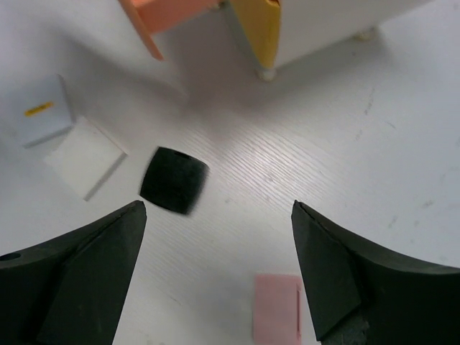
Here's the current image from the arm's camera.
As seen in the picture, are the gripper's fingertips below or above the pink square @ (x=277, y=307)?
The gripper's fingertips appear above the pink square @ (x=277, y=307) in the picture.
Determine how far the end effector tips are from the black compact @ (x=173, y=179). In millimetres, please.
183 millimeters from the fingertips.
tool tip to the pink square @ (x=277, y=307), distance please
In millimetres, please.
roughly 216 millimeters
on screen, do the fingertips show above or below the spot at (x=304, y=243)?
The fingertips appear above the spot at (x=304, y=243) in the shot.
